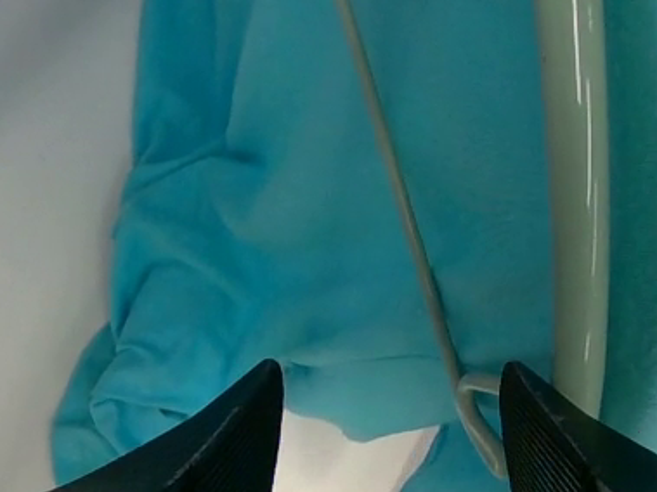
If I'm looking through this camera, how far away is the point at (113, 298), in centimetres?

around 43.8 centimetres

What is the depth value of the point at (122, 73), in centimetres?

around 48.5 centimetres

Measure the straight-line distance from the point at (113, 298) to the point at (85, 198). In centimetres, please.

around 7.2 centimetres

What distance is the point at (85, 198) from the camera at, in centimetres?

around 46.3 centimetres

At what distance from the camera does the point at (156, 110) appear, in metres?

around 0.469 metres

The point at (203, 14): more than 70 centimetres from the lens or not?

no

